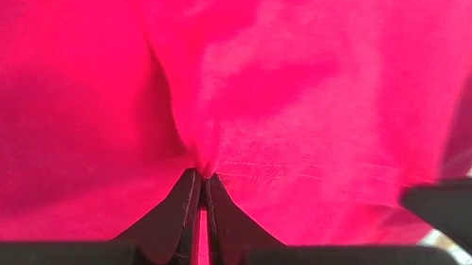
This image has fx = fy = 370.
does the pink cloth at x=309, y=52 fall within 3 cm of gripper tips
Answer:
no
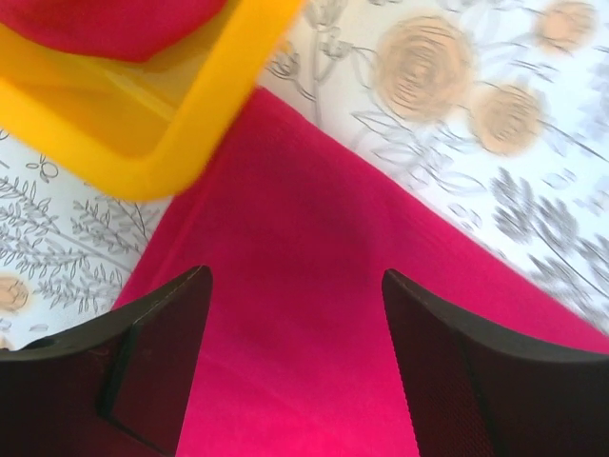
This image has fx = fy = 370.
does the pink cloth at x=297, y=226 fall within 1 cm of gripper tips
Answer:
no
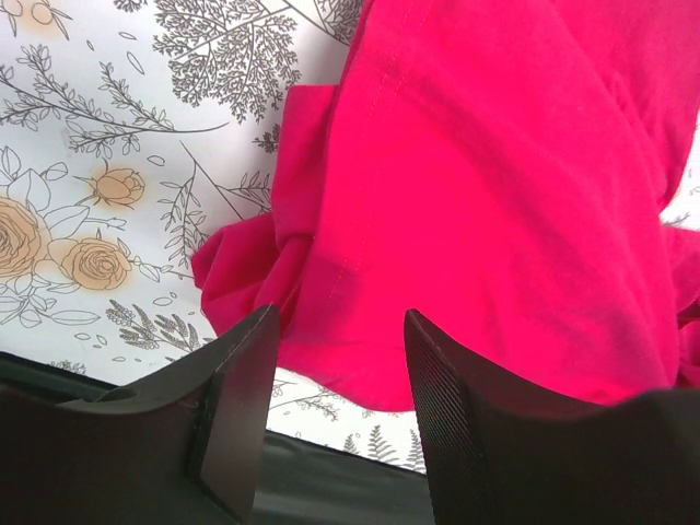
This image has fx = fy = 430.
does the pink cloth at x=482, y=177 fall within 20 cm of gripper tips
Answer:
yes
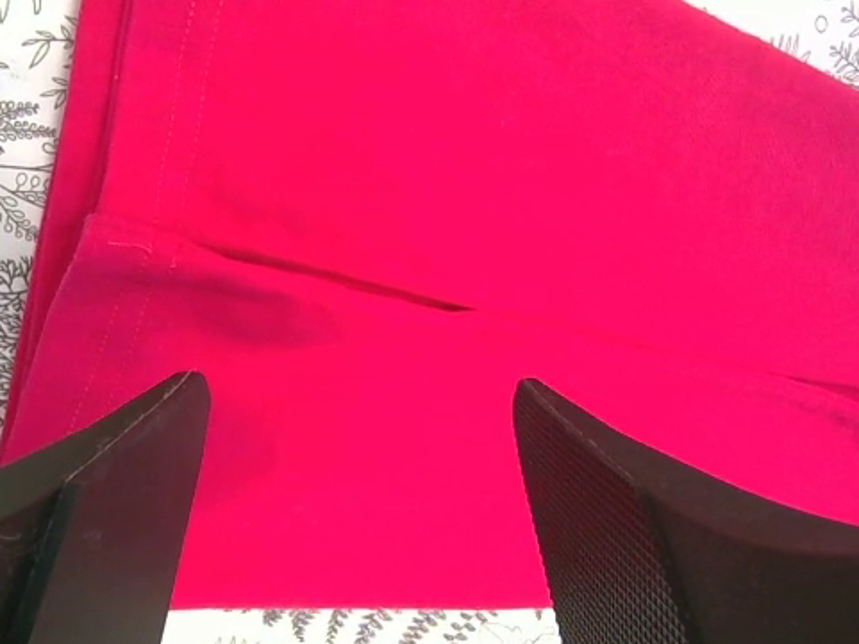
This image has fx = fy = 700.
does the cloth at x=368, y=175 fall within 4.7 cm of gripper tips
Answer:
no
